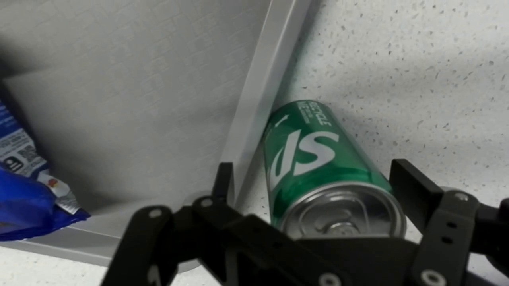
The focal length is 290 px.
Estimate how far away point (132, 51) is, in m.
0.183
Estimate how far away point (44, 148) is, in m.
0.210
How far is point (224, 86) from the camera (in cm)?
19.4
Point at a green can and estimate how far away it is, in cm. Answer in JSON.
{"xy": [333, 201], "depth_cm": 12.1}
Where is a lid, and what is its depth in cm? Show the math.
Location: (348, 209)
Opposite edges: (287, 211), (401, 208)
Size in the image = √((401 - 287)² + (211 - 208)²) = 114 px
Physical size ≈ 5.0 cm
Depth = focal length · physical size / size in the image = 290 · 5.0 / 114 = 12.7 cm
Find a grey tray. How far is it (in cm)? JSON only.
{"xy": [156, 76], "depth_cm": 19.0}
